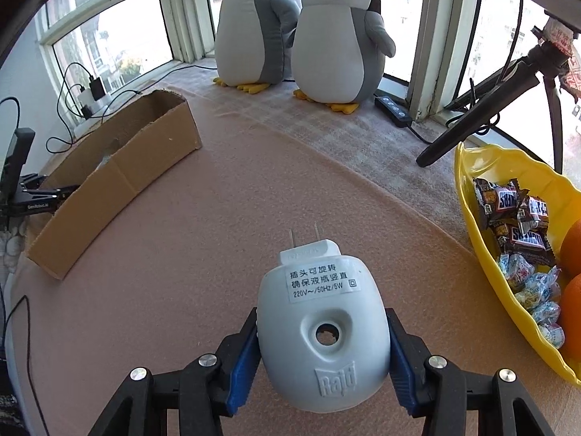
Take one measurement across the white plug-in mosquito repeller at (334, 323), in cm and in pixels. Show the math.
True size: about 4.9 cm
Endpoints: (258, 340), (385, 313)
Size in pixels = sqrt((385 - 258)^2 + (340 - 313)^2) = 130 px
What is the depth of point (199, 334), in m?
0.151
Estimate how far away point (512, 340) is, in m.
0.141
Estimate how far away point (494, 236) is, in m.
0.169
